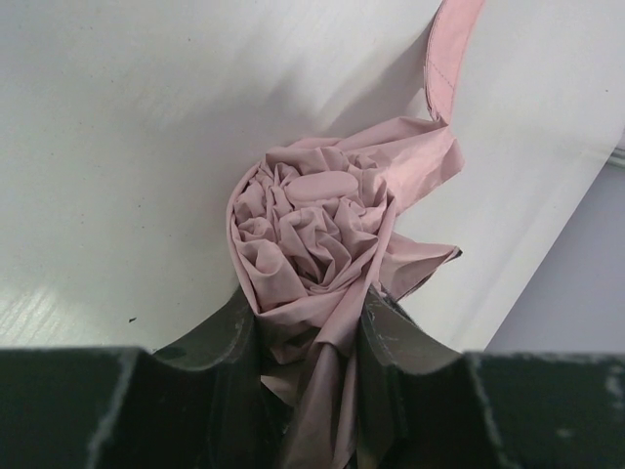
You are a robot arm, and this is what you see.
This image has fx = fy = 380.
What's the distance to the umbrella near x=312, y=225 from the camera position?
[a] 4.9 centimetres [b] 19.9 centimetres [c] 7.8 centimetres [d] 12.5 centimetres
d
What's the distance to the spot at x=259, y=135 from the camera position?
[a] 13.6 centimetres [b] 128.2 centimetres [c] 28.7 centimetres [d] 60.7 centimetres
a
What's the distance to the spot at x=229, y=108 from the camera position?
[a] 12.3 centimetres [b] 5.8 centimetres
a
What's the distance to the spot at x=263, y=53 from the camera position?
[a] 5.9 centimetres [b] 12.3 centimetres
b
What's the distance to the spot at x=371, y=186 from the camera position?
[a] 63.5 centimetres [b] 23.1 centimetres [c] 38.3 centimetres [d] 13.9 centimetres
d
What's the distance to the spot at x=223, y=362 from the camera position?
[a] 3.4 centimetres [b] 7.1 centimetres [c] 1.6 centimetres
b
